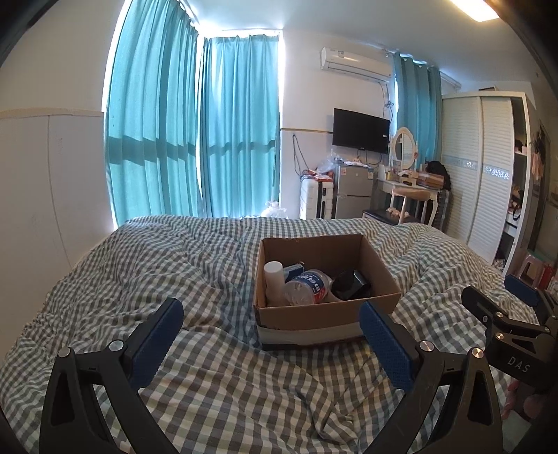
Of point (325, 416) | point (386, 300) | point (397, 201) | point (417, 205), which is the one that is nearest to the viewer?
point (325, 416)

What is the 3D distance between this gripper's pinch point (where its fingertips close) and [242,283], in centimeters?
32.8

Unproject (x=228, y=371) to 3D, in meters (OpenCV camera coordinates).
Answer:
(-0.051, 0.157, 0.218)

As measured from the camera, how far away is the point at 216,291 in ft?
1.324

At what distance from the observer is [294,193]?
7.862 feet

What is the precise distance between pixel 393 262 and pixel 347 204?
1.651m

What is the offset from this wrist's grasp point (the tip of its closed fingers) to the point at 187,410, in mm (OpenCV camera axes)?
(-77, 124, 10)

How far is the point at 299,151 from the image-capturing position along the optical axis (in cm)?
220.8

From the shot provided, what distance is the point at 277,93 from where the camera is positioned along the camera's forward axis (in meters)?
2.015

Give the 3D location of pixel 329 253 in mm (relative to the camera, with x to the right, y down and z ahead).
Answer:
(124, 30, 438)

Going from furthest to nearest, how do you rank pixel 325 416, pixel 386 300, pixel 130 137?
pixel 130 137 > pixel 386 300 > pixel 325 416

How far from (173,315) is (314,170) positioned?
93.83 inches

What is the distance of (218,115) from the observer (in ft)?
6.791

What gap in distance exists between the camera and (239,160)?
2.308 m

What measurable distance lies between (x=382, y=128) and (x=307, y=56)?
1.207 m

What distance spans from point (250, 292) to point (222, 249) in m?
0.205

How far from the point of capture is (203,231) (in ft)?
2.298

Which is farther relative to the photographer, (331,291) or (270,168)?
(270,168)

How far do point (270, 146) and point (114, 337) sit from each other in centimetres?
239.4

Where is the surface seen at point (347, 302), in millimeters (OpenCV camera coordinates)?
(101, 83, 262)

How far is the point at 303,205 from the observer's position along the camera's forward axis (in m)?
2.165

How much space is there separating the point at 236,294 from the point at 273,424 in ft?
0.877

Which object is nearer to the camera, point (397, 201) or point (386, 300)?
point (386, 300)

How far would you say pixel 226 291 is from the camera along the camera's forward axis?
41.6 centimetres

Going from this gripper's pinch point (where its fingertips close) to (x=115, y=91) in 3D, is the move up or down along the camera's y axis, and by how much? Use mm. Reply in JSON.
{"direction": "up", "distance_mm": 783}

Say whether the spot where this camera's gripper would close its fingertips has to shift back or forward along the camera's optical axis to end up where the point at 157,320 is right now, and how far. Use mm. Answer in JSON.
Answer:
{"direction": "back", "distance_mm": 50}

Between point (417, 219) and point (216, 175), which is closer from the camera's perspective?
point (417, 219)
